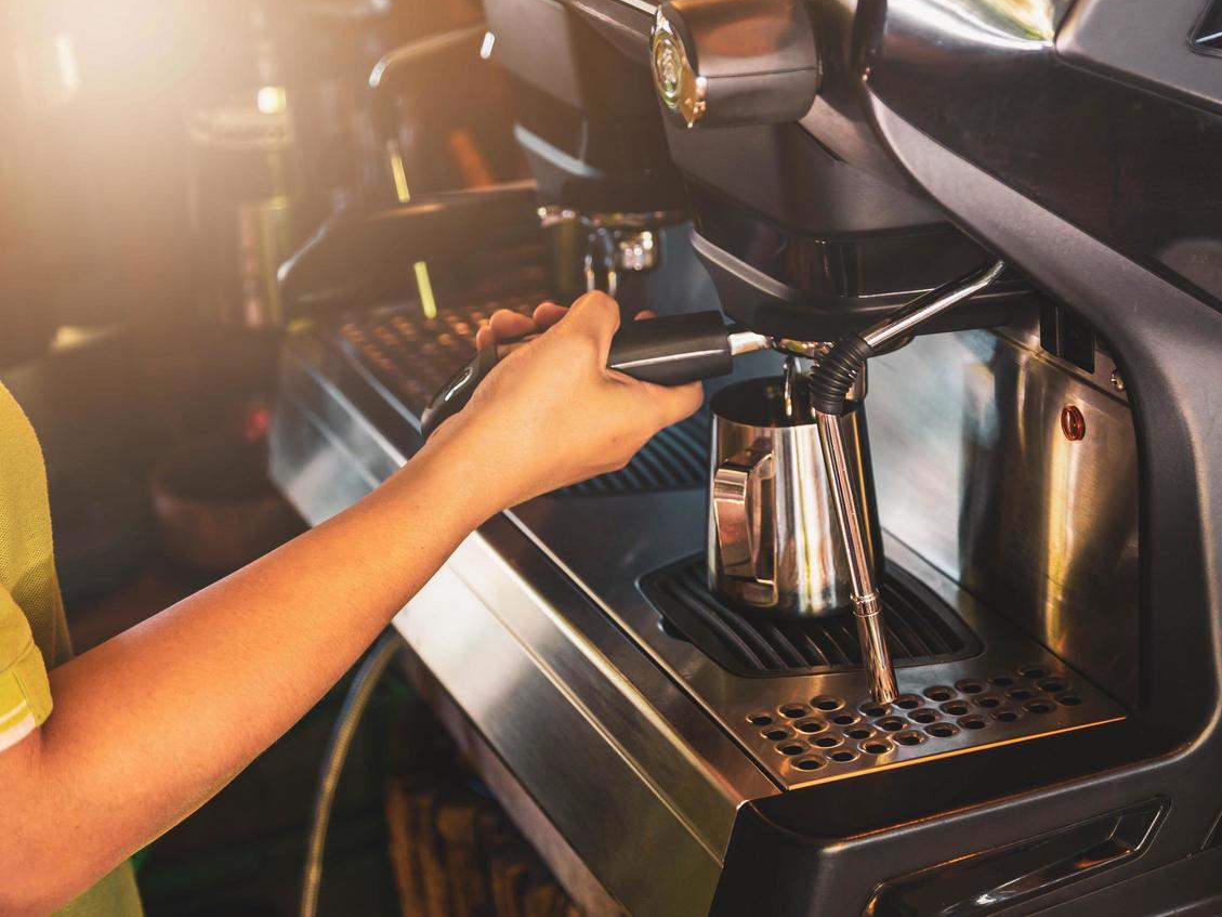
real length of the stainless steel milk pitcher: 11.4 cm
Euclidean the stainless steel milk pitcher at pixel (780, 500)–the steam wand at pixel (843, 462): 9.2 cm
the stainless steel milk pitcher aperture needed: 7.8 cm
